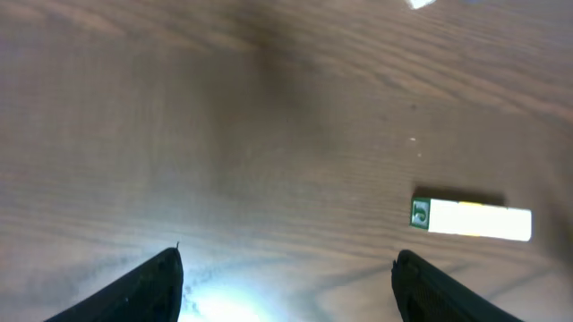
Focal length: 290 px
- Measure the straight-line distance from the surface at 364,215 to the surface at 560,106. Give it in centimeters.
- 29.7 cm
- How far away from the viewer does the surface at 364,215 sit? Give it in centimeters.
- 28.7 cm
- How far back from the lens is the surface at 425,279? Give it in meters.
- 0.075 m
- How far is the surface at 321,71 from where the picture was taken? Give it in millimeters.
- 292 mm
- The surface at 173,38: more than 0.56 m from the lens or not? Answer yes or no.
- No
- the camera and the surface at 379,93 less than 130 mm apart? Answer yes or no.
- No
